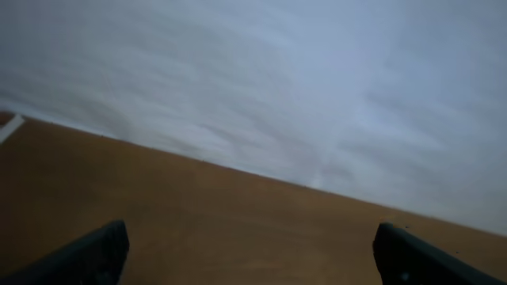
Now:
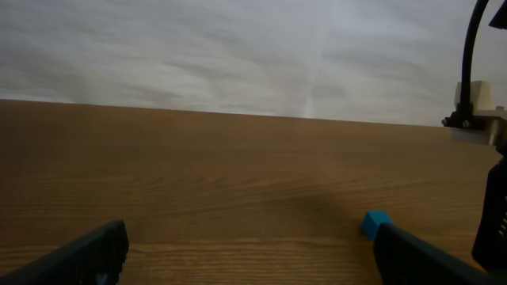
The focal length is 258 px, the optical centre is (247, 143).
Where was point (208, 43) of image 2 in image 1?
[237, 117]
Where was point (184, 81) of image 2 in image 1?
[211, 140]
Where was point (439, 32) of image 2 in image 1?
[452, 145]
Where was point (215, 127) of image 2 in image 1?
[228, 187]
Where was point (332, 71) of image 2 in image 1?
[343, 157]
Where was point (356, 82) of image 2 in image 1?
[364, 169]
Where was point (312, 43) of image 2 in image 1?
[329, 133]
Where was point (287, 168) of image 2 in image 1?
[276, 250]
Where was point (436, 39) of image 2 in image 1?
[448, 151]
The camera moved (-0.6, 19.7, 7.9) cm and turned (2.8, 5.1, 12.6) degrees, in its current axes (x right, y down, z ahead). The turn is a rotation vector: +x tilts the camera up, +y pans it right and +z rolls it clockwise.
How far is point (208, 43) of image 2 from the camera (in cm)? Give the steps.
In image 1: (237, 117)
Lens distortion: small
With the camera's turn undone = (237, 117) rotated by (-2.8, -5.1, -12.6) degrees = (210, 135)
Disparity in y = 135 - 43 = 92 px
Pixels from centre = 135 - 143 = -8 px
Depth = (focal length × move down - pixels from centre × move ahead) / disparity = (258 × 19.7 - (-8) × 7.9) / 92 = (5082.6 - (-63.2)) / 92 = 5145.8 / 92 = 55.9 cm
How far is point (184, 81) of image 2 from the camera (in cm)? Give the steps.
In image 1: (211, 140)
Lens distortion: small
With the camera's turn undone = (211, 140) rotated by (-2.8, -5.1, -12.6) degrees = (189, 163)
Disparity in y = 163 - 81 = 82 px
Pixels from centre = 163 - 143 = 20 px
Depth = (focal length × move down - pixels from centre × move ahead) / disparity = (258 × 19.7 - 20 × 7.9) / 82 = (5082.6 - 158) / 82 = 4924.6 / 82 = 60.1 cm
